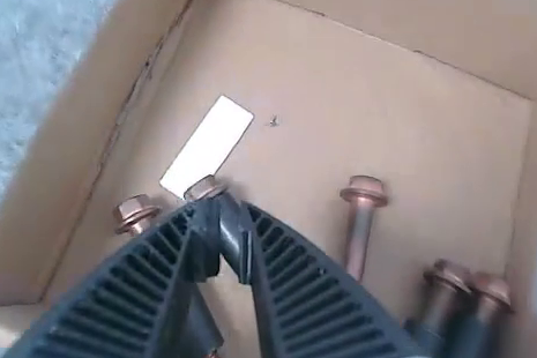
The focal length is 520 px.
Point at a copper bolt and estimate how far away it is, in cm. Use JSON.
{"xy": [207, 186], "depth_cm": 22.1}
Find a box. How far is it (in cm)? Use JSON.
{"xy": [419, 67], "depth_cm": 26.1}
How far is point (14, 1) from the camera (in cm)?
24.0
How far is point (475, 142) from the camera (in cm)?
25.2
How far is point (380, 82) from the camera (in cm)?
25.4
